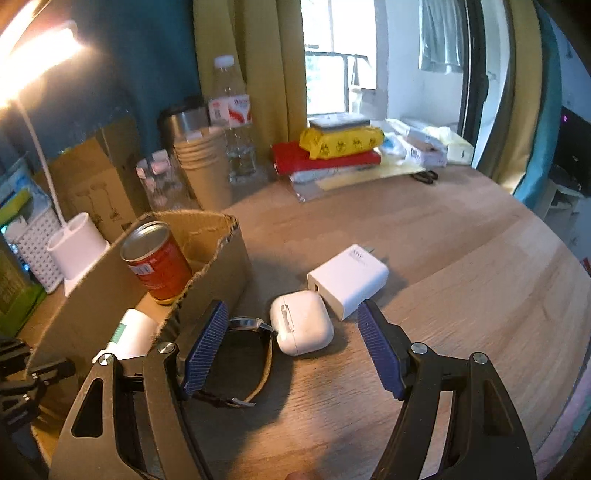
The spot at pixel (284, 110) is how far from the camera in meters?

0.372

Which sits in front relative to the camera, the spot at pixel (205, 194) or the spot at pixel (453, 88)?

spot at pixel (205, 194)

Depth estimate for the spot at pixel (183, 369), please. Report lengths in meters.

0.063

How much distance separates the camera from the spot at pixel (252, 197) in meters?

0.345

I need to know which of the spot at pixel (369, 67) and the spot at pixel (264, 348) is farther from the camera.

spot at pixel (369, 67)

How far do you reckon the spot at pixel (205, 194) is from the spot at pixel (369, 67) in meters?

2.155

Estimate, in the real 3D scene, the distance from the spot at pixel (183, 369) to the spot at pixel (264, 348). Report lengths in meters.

0.109

